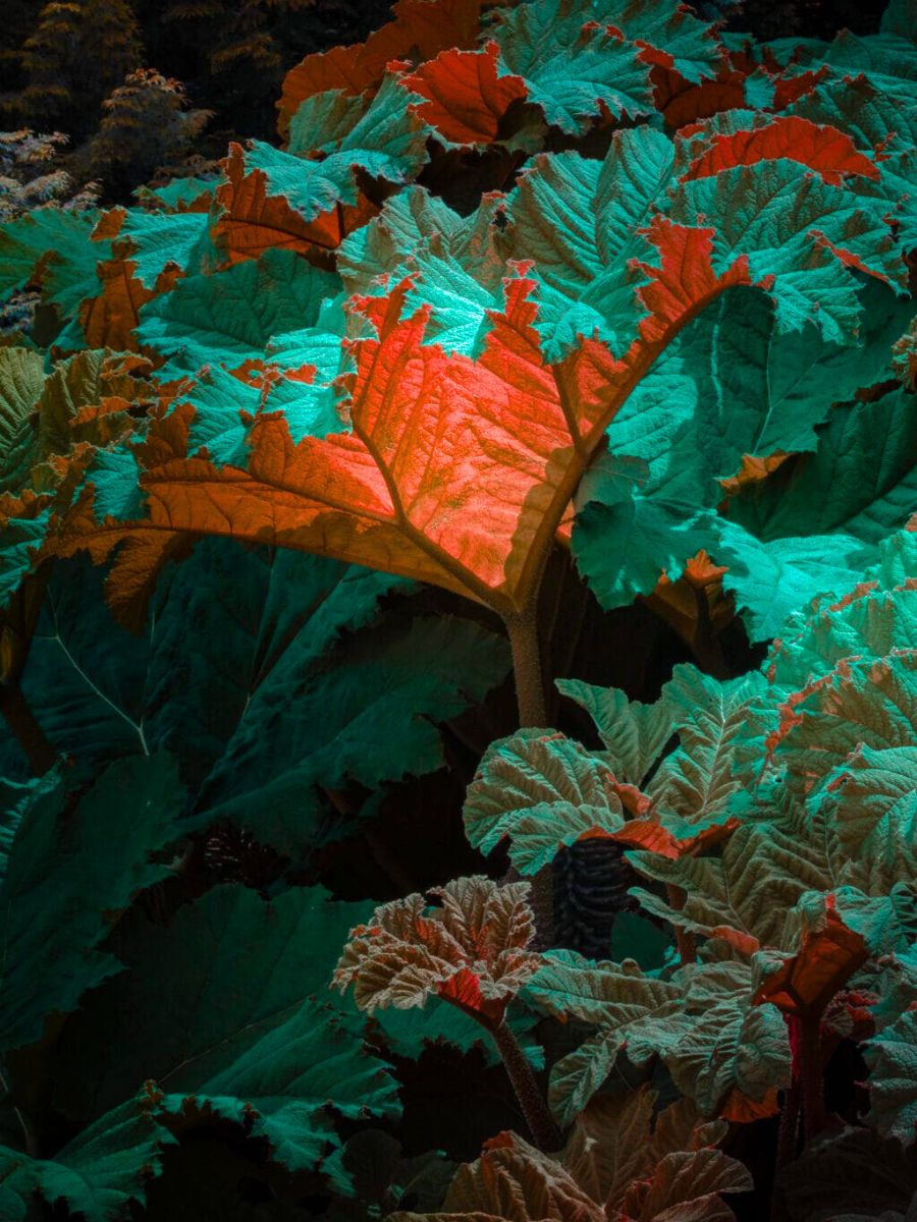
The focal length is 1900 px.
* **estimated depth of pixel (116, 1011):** 13 ft.
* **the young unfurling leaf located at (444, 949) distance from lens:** 11 ft.
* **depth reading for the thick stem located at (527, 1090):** 11 ft.
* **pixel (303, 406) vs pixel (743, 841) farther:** Pixel (303, 406).
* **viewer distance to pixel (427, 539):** 14 ft.
